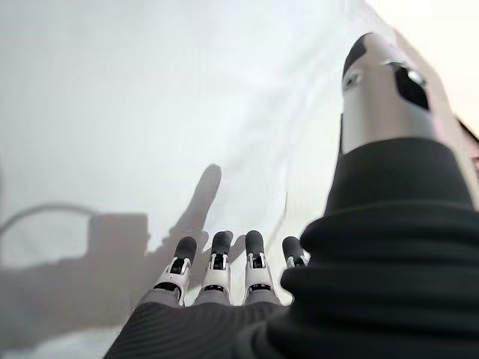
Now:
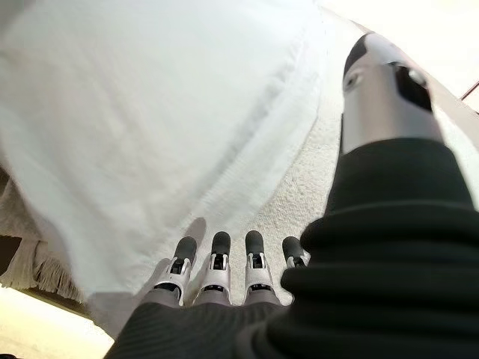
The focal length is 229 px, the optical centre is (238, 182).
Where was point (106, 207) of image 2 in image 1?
out of view
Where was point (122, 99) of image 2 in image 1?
out of view
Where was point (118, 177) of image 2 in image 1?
out of view
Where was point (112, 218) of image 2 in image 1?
out of view
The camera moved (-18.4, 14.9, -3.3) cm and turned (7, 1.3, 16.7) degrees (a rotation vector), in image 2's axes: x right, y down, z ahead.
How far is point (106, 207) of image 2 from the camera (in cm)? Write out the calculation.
Same point in image 1: out of view, so can't triangulate
Depth by eye ≈ 18.4 cm
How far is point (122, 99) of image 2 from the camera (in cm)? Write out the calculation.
Same point in image 1: out of view, so can't triangulate
Depth by eye ≈ 18.2 cm
